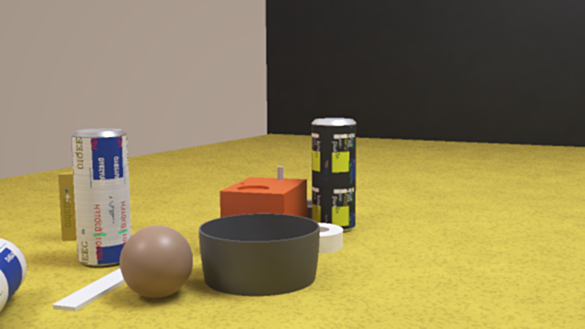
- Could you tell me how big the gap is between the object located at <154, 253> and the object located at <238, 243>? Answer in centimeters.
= 1.2
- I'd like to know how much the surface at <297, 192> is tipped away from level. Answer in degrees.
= 89
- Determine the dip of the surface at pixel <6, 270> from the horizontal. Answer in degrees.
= 64
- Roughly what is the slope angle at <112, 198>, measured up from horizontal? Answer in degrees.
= 90
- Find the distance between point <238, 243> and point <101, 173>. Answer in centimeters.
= 16.8
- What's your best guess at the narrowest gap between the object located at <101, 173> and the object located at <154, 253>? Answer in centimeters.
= 7.2
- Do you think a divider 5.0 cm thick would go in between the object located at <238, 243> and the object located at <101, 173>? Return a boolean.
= true
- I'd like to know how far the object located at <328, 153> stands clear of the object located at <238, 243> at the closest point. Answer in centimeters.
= 12.2
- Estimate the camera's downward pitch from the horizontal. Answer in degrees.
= 8
